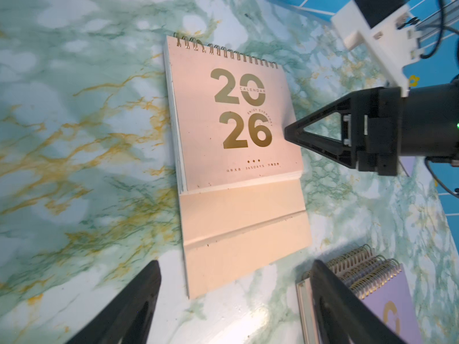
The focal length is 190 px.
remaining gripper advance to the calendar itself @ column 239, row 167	10.8 centimetres.
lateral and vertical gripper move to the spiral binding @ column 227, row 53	Left by 0.5 centimetres, then up by 9.2 centimetres.
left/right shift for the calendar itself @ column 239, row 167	Right by 0.7 centimetres.
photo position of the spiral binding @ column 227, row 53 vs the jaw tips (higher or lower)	Higher.
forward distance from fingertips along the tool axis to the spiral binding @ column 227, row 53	18.7 centimetres.
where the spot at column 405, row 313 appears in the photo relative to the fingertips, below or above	Below.
